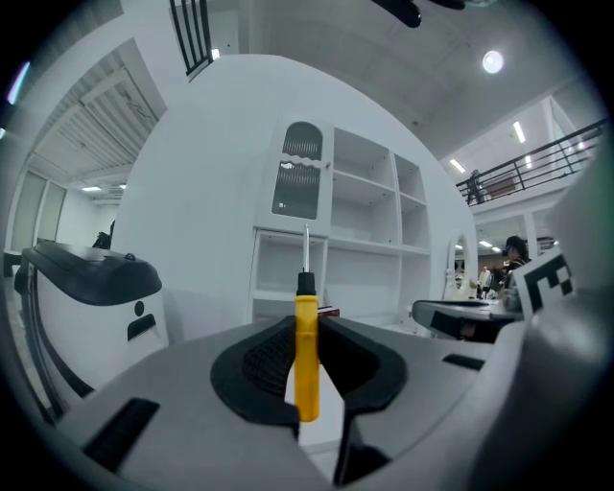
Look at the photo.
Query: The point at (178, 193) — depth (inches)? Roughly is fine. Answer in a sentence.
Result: The point at (178, 193) has a depth from the camera of 28 inches.
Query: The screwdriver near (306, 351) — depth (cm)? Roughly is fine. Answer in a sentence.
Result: The depth of the screwdriver near (306, 351) is 9 centimeters.
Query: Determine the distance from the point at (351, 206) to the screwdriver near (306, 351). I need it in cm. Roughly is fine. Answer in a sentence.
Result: The distance of the point at (351, 206) from the screwdriver near (306, 351) is about 95 centimeters.
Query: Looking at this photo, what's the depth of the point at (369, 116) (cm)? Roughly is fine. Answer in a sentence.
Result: From the viewpoint of this photo, the point at (369, 116) is 110 centimeters away.
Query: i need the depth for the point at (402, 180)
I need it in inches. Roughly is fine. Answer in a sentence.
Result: The distance from the camera to the point at (402, 180) is 38 inches.
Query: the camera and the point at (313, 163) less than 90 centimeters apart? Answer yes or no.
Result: yes
